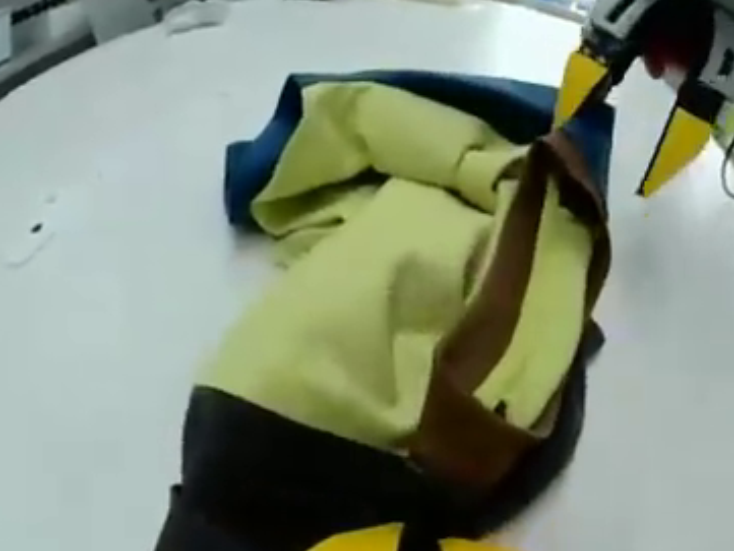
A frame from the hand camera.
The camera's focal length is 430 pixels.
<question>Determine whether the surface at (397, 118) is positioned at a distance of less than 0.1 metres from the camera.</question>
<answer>no</answer>
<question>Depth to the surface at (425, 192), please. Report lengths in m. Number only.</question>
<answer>0.184</answer>
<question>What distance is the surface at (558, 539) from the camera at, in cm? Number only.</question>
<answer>11.6</answer>
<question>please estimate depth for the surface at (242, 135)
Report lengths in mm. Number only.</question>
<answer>315</answer>
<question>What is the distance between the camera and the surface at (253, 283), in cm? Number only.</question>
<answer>19.5</answer>
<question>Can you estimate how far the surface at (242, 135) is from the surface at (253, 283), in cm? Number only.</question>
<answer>17.1</answer>
